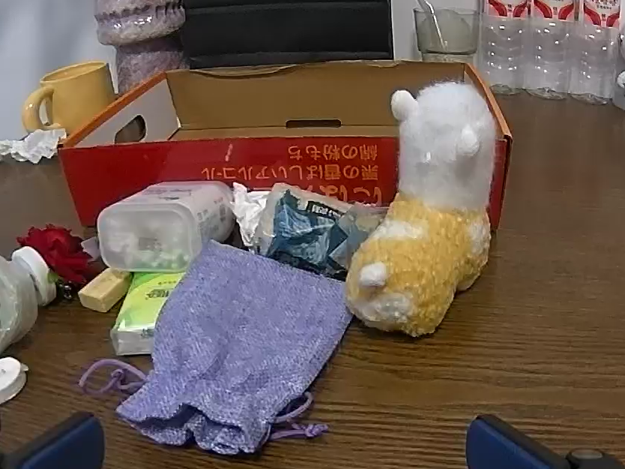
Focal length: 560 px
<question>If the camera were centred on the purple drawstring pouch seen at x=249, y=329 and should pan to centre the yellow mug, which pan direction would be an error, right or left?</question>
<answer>Right.</answer>
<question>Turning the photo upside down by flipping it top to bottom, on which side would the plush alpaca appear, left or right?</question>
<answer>Right.</answer>
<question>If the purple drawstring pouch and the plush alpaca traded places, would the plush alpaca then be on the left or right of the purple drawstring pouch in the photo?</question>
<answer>Left.</answer>
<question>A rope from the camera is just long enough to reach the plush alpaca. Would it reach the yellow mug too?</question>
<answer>No.</answer>
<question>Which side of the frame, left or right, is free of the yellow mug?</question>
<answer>Right.</answer>
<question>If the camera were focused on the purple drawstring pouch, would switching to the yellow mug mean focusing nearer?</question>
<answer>No.</answer>
